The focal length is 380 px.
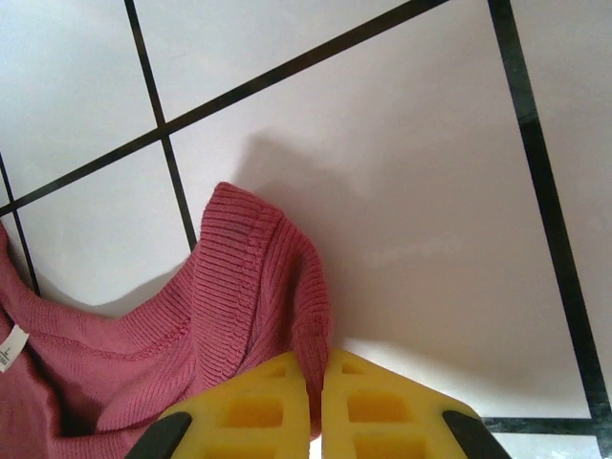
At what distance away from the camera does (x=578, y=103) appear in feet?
0.246

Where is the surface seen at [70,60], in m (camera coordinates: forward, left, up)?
(0.140, 0.088, 0.065)

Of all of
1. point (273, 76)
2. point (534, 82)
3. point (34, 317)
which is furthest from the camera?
point (34, 317)

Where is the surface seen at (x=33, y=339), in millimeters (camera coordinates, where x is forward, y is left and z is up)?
(168, 122, -48)

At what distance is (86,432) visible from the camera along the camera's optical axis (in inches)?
6.58

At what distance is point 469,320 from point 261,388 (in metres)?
0.052

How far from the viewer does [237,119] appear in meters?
0.111

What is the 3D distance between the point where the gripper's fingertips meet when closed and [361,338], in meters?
0.018

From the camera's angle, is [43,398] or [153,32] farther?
[43,398]

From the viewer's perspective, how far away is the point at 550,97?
7.7 centimetres

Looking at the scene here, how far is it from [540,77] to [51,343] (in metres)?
0.198

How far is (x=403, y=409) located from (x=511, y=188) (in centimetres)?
5.2

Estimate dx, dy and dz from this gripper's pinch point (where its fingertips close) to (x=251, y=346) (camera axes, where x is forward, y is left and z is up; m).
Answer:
(0.013, 0.017, 0.003)

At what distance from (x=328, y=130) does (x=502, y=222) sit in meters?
0.048

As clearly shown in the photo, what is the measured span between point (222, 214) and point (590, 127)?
8.5 cm

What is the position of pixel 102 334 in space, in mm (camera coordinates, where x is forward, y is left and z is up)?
(143, 78, -39)

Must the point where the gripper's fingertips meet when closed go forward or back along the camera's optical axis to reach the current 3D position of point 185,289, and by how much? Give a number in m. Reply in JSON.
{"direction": "forward", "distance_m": 0.030}

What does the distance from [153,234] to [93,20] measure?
0.078 metres

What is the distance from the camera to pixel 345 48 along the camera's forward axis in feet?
0.309

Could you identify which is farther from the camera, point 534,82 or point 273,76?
point 273,76

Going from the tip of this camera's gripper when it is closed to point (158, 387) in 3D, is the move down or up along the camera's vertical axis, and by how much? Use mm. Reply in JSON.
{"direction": "down", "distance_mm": 21}

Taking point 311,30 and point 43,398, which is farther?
point 43,398

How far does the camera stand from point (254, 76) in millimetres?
107

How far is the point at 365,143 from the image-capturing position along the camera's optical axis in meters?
0.095

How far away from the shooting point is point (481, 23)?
0.264 feet

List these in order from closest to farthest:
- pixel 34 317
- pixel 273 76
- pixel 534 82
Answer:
pixel 534 82 → pixel 273 76 → pixel 34 317

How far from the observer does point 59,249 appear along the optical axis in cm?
15.9
